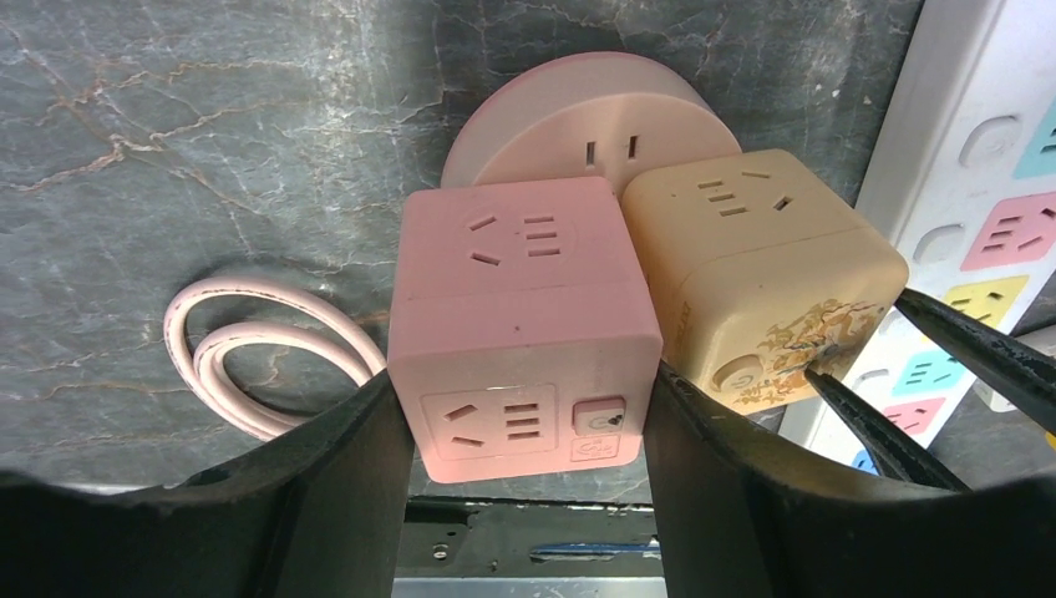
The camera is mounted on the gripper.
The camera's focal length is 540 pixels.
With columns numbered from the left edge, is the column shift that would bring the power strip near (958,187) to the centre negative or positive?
negative
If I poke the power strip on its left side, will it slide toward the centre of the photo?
no
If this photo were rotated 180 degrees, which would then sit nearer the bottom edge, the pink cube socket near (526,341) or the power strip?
the power strip
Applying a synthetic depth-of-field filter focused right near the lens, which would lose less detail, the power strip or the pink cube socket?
the pink cube socket
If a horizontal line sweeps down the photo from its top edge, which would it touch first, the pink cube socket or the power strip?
the power strip
